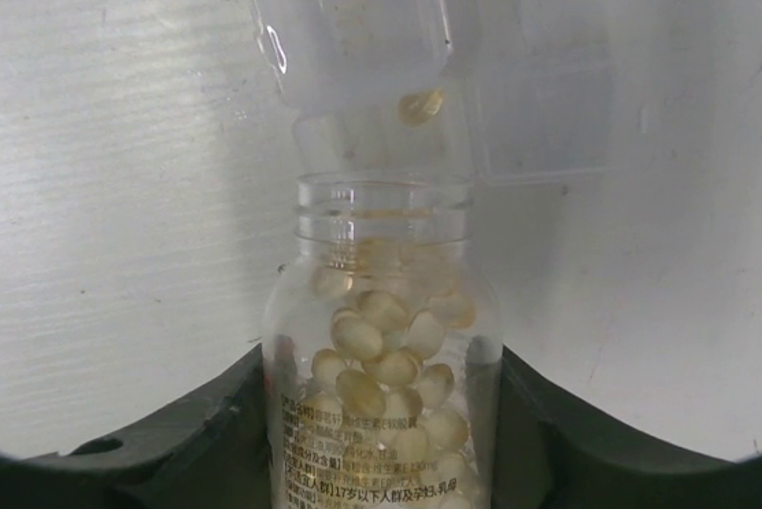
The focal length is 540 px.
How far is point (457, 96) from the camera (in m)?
0.14
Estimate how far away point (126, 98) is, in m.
0.14
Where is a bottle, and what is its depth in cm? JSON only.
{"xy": [381, 345], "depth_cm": 10.0}
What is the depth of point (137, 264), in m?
0.17
